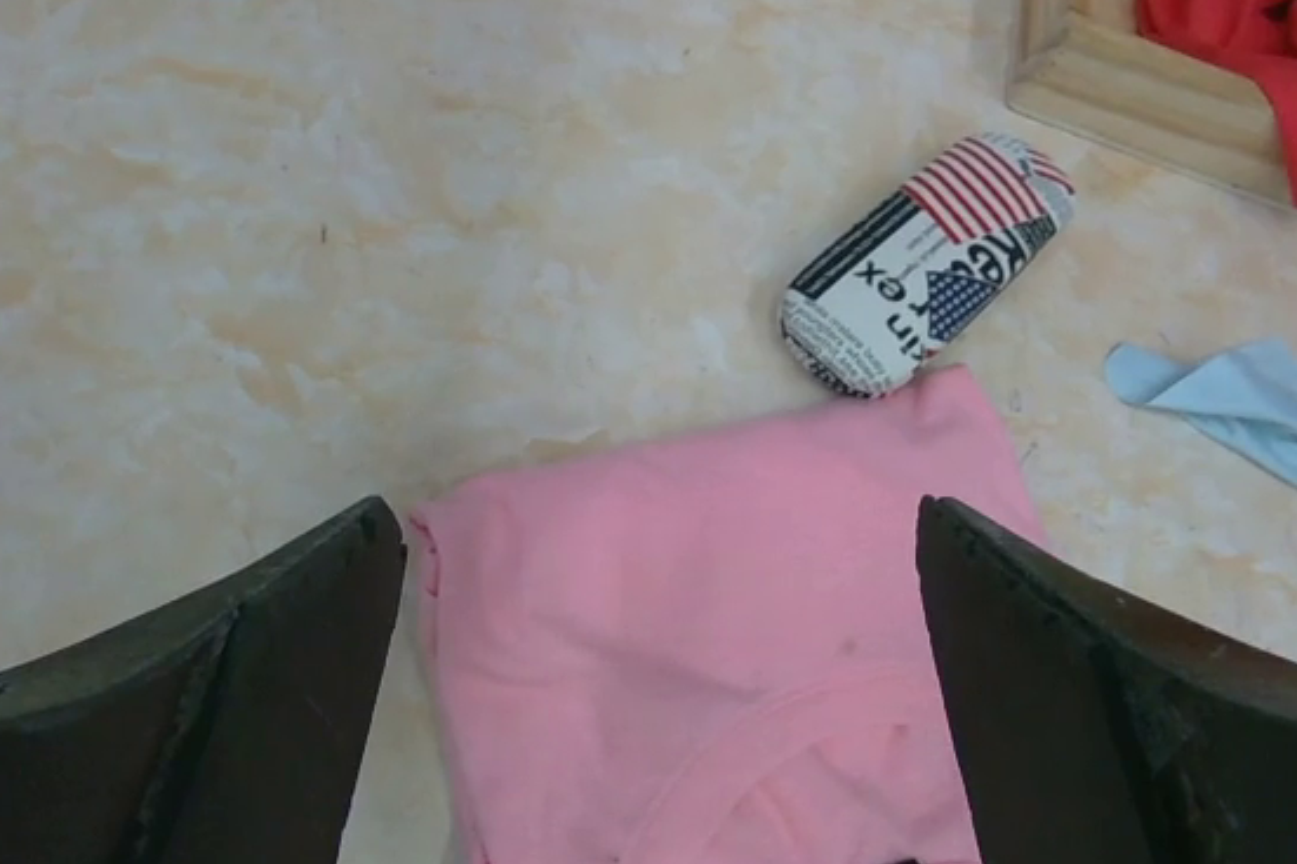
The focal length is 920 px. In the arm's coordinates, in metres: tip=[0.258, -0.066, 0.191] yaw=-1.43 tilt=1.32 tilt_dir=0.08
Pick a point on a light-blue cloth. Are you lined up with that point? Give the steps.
Light-blue cloth: pixel (1246, 396)
Going straight down, the gripper lands at: (561, 673)
Error right in the picture ≈ 0.285 m
Error up in the picture ≈ 0.122 m
Picture right, in the arm's axes = (cos(yaw), sin(yaw)) = (cos(-1.43), sin(-1.43)) = (0.140, -0.990)
Picture up, in the arm's axes = (-sin(yaw), cos(yaw)) = (0.990, 0.140)
Move = error right × picture right + error up × picture up = 0.285 × (0.140, -0.990) + 0.122 × (0.990, 0.140) = (0.161, -0.265) m
Target = tip + move = (0.258, -0.066) + (0.161, -0.265) = (0.419, -0.331) m
Distance to move = √(0.161² + (-0.265)²) = 0.310 m
Lined up (within 0.02 m)? 0.310 ≥ 0.02, so no
